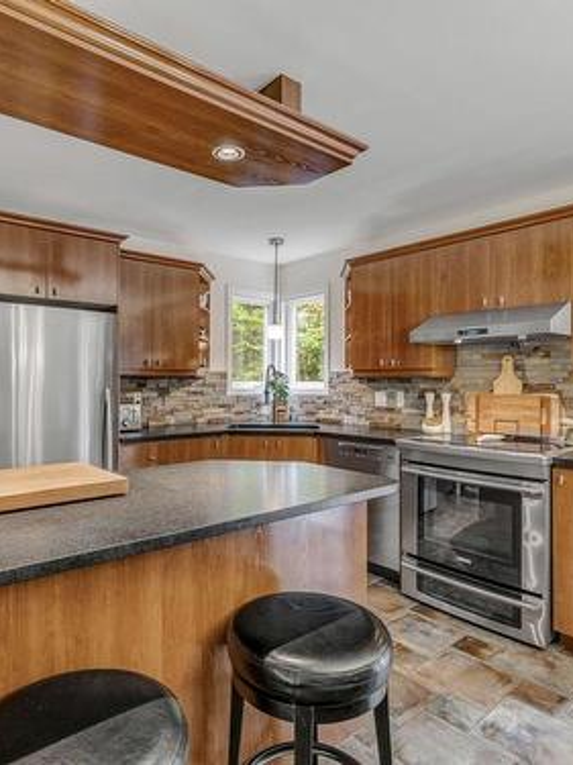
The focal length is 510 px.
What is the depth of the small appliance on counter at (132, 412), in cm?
411.7
